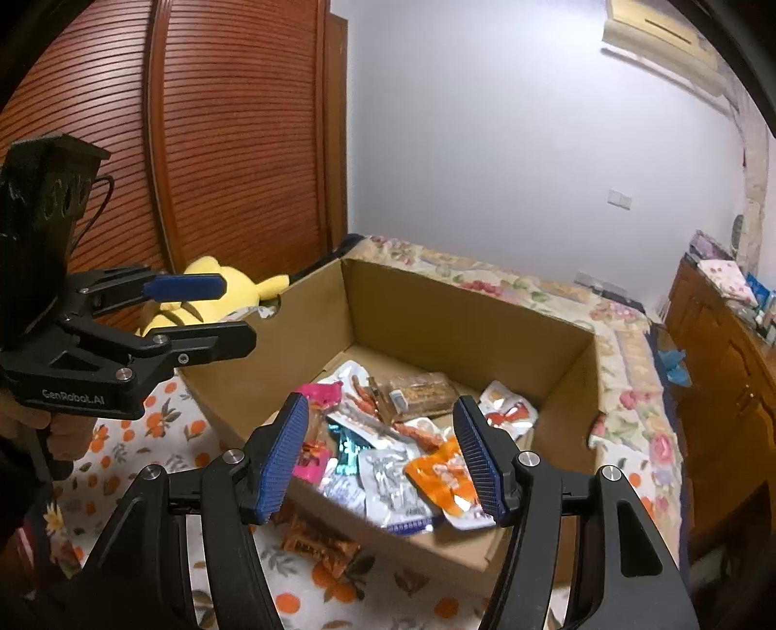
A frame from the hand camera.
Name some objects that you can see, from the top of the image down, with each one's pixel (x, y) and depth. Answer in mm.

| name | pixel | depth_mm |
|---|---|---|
| brown cardboard box | [390, 321] | 367 |
| pink snack packet | [324, 396] | 304 |
| clear plastic snack package | [399, 399] | 289 |
| clear plastic snack package | [504, 409] | 302 |
| orange snack packet | [442, 475] | 229 |
| clear plastic snack package | [393, 503] | 214 |

